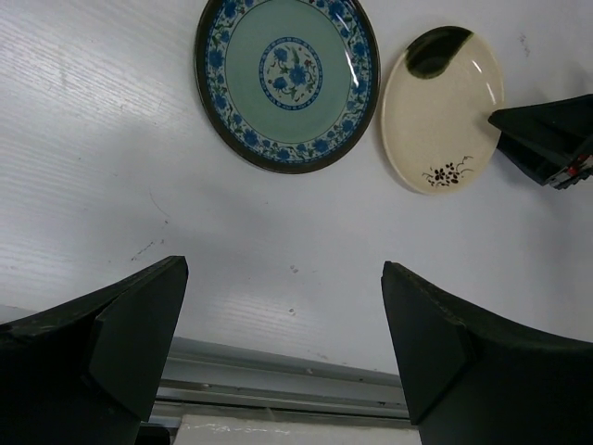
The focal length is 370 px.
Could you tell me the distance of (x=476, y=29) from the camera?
0.346 m

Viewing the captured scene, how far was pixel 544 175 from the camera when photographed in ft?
1.192

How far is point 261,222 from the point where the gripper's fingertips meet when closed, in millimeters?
156

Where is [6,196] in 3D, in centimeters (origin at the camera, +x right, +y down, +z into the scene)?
(-18.4, -1.9, 22.8)

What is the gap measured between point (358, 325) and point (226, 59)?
0.272 meters

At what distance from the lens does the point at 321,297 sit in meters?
0.345

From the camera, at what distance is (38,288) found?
0.248 m

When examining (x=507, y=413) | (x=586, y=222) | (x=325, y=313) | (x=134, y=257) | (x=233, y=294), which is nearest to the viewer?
(x=507, y=413)

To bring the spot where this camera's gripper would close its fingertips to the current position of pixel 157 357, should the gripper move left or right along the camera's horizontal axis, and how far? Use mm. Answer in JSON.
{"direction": "left", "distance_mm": 40}

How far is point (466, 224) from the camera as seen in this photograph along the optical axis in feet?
1.314

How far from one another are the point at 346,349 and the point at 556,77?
383 millimetres

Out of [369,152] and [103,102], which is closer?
[103,102]

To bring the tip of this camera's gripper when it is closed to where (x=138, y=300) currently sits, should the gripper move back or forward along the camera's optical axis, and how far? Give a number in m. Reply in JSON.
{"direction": "back", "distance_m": 0.043}

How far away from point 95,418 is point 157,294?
0.042 m

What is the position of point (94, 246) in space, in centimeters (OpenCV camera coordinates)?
(-14.3, 1.4, 25.6)

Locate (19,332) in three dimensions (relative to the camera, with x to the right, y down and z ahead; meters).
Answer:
(-0.054, 0.021, 0.070)

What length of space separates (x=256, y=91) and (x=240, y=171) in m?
0.062

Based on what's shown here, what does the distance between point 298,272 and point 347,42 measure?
196mm

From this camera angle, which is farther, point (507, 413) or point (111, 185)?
point (111, 185)

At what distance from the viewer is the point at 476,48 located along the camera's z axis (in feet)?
1.125

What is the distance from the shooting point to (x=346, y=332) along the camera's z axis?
36.7 centimetres

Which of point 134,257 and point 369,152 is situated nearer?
point 134,257

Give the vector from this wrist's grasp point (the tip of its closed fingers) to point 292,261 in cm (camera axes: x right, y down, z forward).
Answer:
(0.2, 1.5, 17.3)

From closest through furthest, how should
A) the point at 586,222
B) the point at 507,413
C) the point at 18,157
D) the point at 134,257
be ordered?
the point at 507,413 → the point at 18,157 → the point at 134,257 → the point at 586,222

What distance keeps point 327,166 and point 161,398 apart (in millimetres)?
243

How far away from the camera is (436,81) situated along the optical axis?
34.0cm

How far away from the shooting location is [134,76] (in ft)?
0.790
